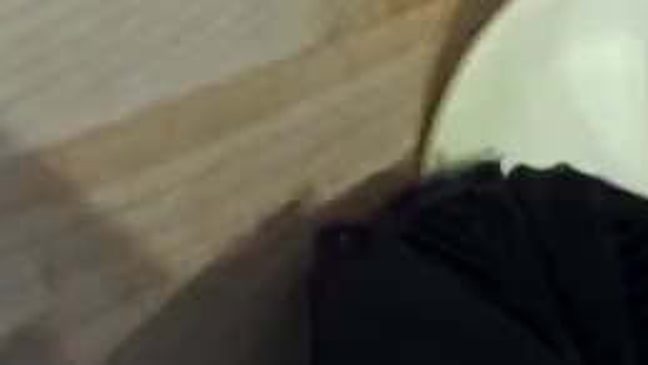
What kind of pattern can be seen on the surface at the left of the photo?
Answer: Streaky wood grain
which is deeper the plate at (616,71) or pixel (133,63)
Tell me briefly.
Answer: Farther: the plate at (616,71)
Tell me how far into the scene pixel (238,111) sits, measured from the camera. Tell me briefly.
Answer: The depth is 5.7 in.
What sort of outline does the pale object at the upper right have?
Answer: Curved, like part of a circle
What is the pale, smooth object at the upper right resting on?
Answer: It is resting on a wooden surface.
